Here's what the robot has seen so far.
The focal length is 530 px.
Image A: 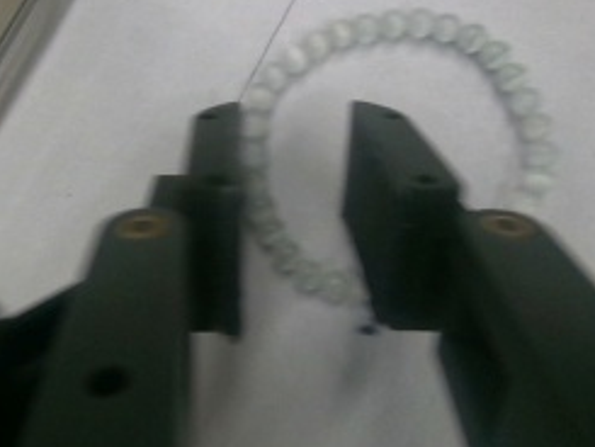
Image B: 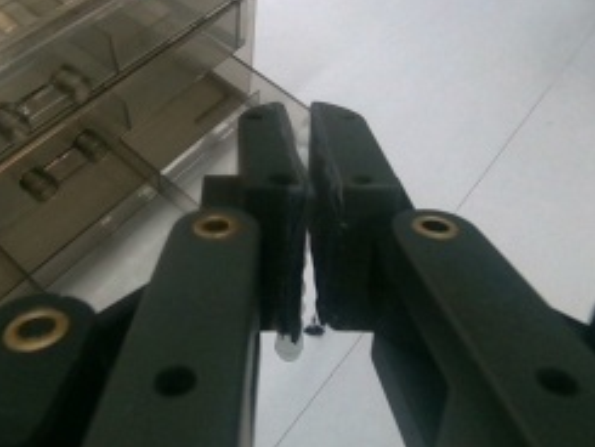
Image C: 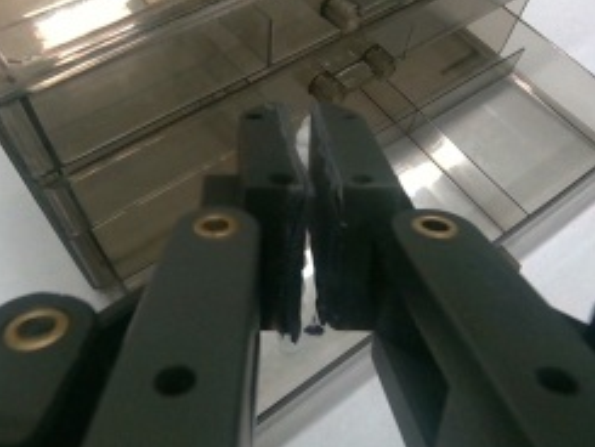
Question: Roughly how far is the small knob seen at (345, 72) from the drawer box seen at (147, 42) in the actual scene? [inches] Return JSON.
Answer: {"value_in": 3.4}

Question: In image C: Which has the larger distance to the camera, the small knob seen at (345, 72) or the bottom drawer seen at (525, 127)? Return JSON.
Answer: {"value": "bottom drawer"}

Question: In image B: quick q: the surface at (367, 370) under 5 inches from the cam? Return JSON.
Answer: {"value": false}

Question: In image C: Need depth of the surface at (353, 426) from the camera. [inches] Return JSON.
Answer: {"value_in": 7.2}

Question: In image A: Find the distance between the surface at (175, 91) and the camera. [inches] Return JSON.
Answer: {"value_in": 4.1}

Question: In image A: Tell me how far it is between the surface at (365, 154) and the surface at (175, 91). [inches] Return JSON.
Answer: {"value_in": 1.7}

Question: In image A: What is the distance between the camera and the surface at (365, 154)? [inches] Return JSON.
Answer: {"value_in": 3.4}

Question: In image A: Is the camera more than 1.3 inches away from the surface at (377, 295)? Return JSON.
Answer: {"value": true}

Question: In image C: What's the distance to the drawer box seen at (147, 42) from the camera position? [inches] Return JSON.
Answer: {"value_in": 5.1}

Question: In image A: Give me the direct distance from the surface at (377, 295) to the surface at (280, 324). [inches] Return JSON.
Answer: {"value_in": 1.1}

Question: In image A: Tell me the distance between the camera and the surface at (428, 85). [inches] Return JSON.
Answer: {"value_in": 4.3}

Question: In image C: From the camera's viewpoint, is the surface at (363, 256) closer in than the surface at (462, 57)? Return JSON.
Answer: {"value": true}

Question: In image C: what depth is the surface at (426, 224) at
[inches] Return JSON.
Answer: {"value_in": 3.2}

